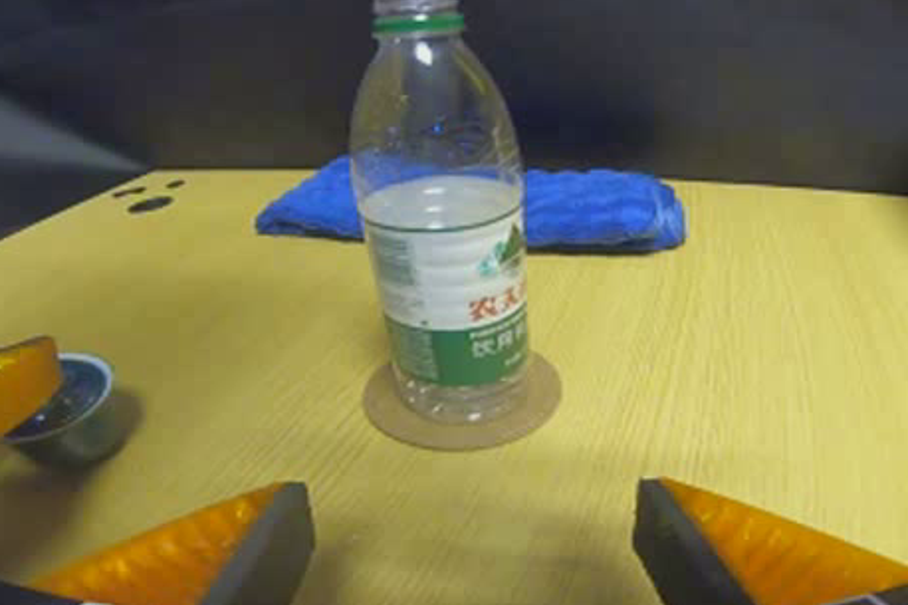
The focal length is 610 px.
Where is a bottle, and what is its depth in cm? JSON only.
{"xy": [433, 137], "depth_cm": 20.0}
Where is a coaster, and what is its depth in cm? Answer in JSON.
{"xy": [433, 435], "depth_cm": 26.1}
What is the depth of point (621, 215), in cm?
39.4
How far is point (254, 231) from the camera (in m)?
0.48
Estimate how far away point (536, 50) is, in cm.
47.0
